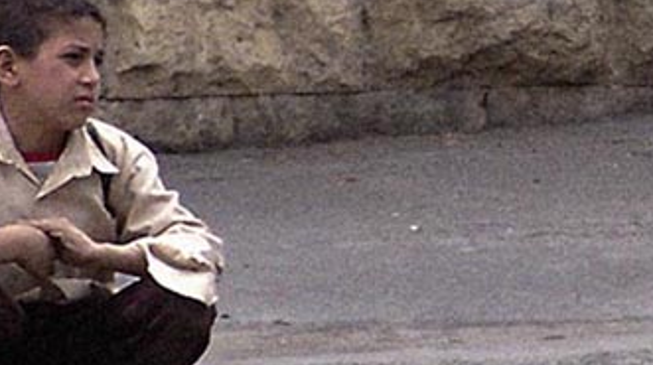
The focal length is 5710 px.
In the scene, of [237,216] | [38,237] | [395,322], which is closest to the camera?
[38,237]

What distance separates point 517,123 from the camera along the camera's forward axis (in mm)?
18111

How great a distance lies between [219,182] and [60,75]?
20.4 ft

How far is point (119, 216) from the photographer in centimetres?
1064

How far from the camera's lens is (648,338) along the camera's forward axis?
40.0 ft

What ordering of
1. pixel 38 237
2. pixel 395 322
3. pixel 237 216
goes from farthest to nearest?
pixel 237 216 > pixel 395 322 > pixel 38 237

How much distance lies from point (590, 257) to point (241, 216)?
1671mm

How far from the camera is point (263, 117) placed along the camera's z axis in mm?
17500

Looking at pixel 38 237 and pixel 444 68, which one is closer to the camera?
pixel 38 237

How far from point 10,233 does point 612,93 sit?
27.1ft

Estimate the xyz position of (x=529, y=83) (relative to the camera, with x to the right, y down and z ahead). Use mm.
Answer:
(642, -311, 18033)

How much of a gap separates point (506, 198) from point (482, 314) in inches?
125

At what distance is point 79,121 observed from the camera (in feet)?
34.4

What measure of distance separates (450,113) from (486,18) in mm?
406

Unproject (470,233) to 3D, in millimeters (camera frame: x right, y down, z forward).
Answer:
(377, 134, 14954)

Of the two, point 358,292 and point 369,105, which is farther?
point 369,105

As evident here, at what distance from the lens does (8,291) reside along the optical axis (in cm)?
1044

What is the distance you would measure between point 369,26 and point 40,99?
709cm

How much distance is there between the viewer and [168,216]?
10538mm

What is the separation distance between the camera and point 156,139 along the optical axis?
17.3m

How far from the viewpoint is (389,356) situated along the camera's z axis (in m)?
11.8

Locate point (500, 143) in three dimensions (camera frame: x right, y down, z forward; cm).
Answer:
(54, -12, 1772)

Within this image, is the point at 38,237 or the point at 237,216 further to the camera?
the point at 237,216
